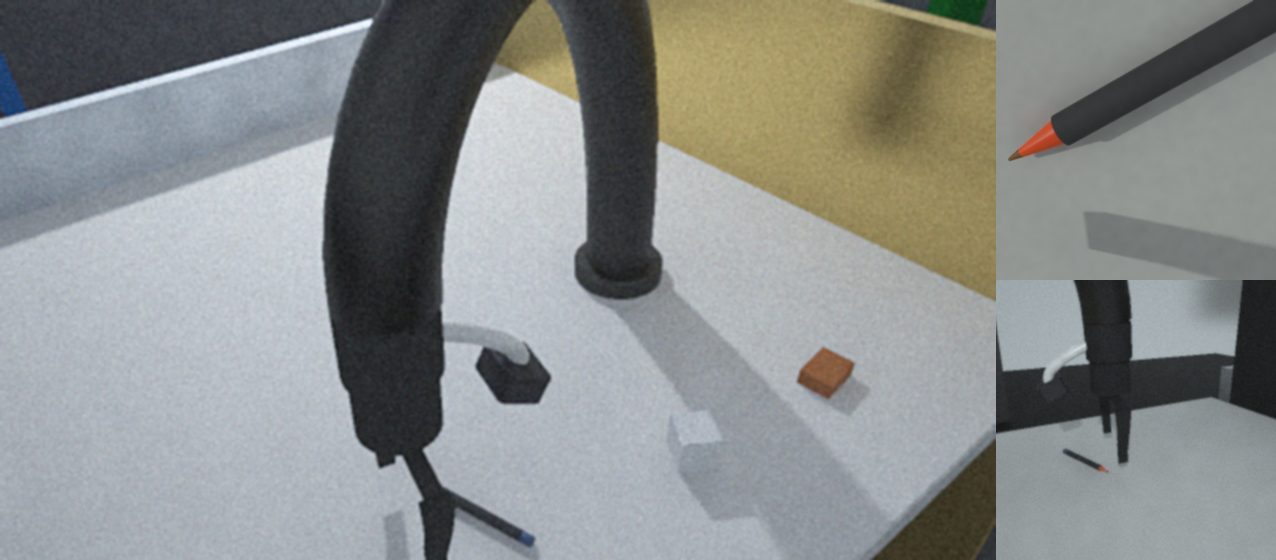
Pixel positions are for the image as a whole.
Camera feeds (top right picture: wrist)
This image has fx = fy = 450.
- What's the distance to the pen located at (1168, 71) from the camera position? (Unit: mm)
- 105 millimeters
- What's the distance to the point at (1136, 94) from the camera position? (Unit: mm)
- 108 millimeters
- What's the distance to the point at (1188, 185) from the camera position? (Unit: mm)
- 128 millimeters
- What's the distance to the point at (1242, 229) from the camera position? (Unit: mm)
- 134 millimeters
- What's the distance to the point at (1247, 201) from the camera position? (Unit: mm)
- 130 millimeters
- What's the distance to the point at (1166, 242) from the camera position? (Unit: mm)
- 138 millimeters
